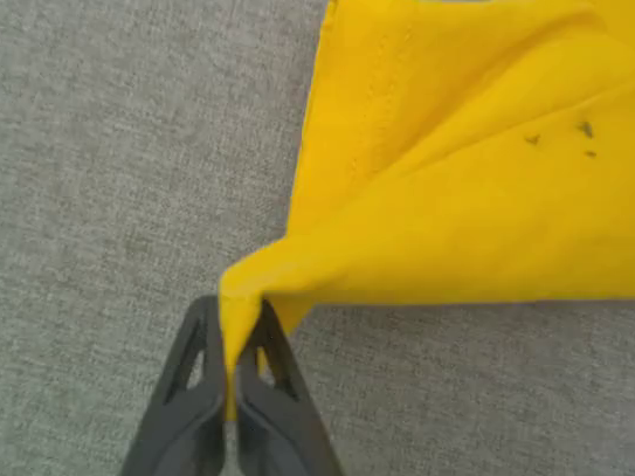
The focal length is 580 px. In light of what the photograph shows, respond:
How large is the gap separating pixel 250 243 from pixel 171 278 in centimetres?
2.1

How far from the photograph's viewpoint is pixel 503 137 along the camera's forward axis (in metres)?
0.140

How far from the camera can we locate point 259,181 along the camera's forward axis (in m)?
0.141

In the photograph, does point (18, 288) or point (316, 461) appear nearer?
point (316, 461)

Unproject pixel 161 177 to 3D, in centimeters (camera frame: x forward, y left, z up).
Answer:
(13.5, 3.7, 1.4)

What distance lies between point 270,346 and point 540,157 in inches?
3.37

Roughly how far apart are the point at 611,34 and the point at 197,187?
0.423 feet

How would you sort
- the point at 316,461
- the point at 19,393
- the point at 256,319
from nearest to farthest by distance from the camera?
the point at 316,461 < the point at 256,319 < the point at 19,393

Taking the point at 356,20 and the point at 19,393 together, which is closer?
the point at 19,393

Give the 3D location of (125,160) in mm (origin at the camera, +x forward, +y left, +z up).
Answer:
(133, 46, 18)

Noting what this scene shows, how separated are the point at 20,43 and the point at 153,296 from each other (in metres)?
0.070

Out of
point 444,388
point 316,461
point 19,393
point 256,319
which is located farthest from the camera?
point 444,388

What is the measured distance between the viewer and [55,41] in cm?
13.5

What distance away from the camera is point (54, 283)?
124 millimetres

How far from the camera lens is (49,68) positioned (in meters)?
0.133

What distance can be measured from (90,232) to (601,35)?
150 millimetres

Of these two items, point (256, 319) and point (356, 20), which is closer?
point (256, 319)

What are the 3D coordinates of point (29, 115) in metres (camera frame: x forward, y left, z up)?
(0.129, 0.068, 0.029)

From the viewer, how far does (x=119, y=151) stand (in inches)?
5.25

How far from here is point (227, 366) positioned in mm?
80

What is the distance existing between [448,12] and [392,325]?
3.19 inches

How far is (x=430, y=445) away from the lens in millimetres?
142

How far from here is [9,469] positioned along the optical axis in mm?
115
